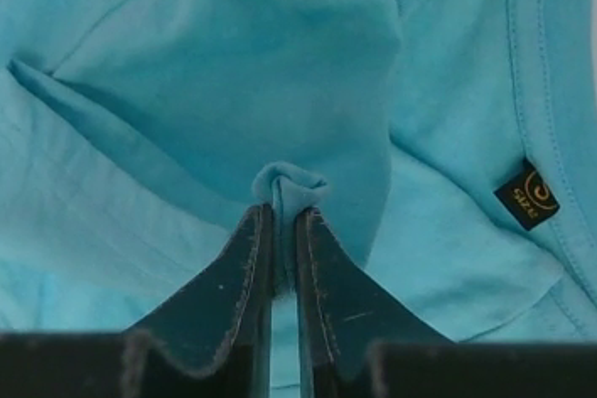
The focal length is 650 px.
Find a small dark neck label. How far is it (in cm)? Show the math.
Position in the image: (523, 196)
Edge pixels: (512, 178), (547, 219)
Size in the image = sqrt((547 - 512)^2 + (219 - 178)^2) = 54 px
Real size: about 1.7 cm
Distance = focal length * real size / size in the image = 650 * 1.7 / 54 = 20.5 cm
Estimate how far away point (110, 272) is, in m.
0.239
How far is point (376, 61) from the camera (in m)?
0.203
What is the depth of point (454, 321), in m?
0.218
